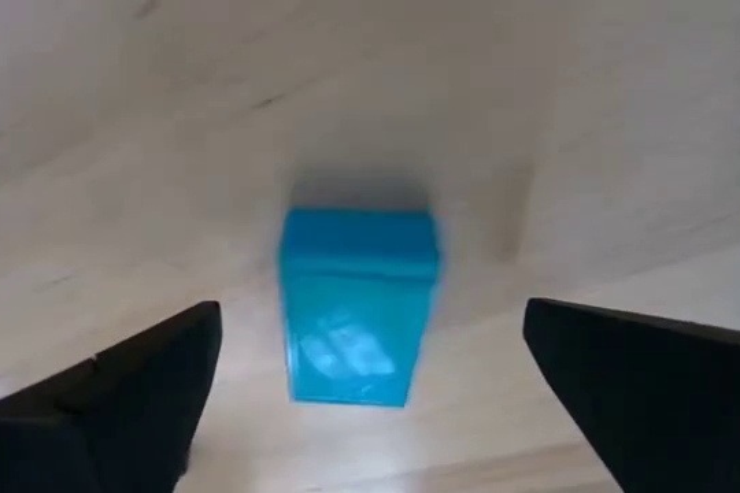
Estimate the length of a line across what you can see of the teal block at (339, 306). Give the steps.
True size ≈ 3.1 cm
Opposite edges: (283, 304), (430, 310)
Size in the image = √((430 − 283)² + (310 − 304)²) = 147 px
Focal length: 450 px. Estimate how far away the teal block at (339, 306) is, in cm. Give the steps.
Depth = focal length × true size / size in the image = 450 × 3.1 / 147 = 9.5 cm
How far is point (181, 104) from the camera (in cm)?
8.5
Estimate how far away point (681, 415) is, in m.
0.066
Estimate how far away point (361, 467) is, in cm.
20.1
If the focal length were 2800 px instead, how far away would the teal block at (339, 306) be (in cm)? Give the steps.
Depth = focal length × true size / size in the image = 2800 × 3.1 / 147 = 59.0 cm
